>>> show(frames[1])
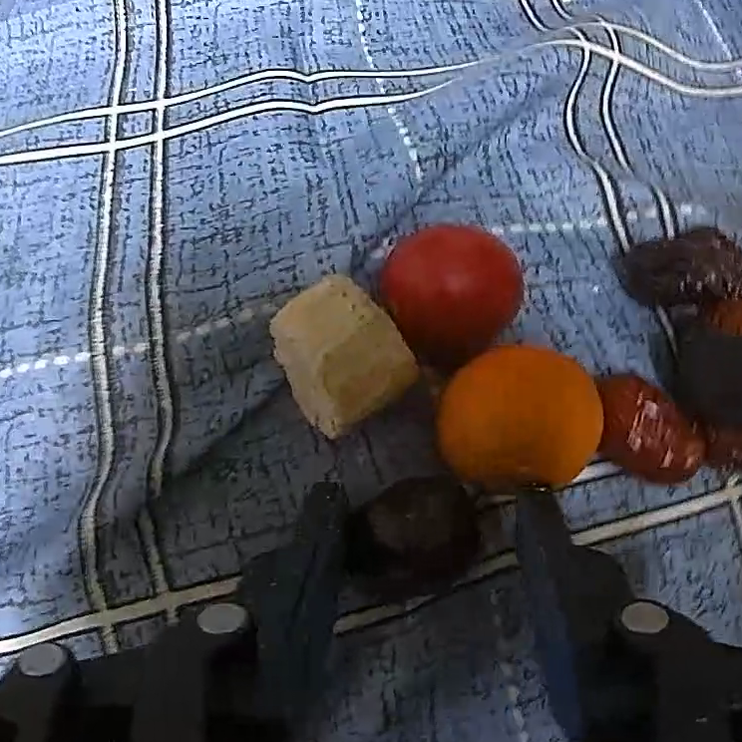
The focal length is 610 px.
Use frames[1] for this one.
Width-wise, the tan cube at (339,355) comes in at 2.5 cm.
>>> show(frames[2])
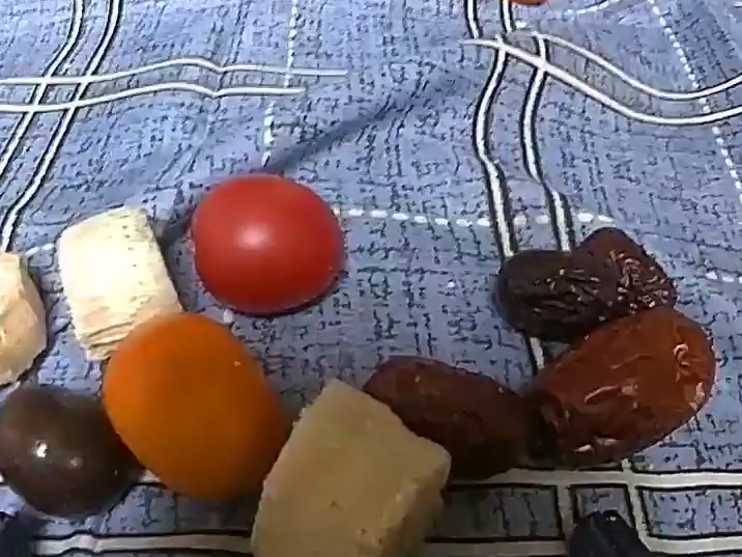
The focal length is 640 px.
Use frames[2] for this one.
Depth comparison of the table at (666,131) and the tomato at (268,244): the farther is the table.
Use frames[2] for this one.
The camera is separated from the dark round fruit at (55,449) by 10.3 cm.
